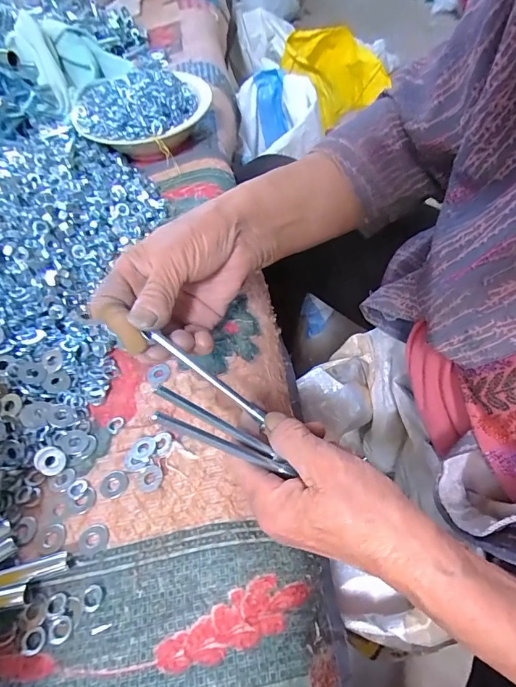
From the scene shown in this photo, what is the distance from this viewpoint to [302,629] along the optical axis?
22.4cm

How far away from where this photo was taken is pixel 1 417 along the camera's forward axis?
1.000 feet

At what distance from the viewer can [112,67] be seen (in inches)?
23.25

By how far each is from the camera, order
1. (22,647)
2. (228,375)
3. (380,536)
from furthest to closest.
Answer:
(228,375), (22,647), (380,536)

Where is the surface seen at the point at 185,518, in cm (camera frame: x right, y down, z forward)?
(-4.5, 11.2, 25.3)

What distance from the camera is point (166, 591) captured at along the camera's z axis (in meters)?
0.228

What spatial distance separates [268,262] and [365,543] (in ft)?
0.704

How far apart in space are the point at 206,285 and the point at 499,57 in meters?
0.209

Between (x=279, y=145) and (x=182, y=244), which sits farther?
(x=279, y=145)

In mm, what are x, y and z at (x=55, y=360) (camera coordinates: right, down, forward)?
(-160, 15, 334)

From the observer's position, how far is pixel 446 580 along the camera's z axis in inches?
7.12

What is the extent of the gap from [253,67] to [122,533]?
136.8 cm

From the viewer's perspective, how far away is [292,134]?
70.7 cm

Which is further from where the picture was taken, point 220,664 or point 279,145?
point 279,145

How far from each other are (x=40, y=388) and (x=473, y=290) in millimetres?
312

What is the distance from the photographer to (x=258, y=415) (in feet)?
0.854

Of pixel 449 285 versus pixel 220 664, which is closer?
pixel 220 664

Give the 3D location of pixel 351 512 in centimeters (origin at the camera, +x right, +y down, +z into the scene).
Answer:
(4.8, 8.7, 19.9)

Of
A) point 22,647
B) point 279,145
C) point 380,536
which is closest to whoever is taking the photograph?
point 380,536

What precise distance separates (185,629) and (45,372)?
8.49 inches

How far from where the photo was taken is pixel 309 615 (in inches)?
9.25

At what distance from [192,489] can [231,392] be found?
0.070m

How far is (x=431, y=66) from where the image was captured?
32.7cm
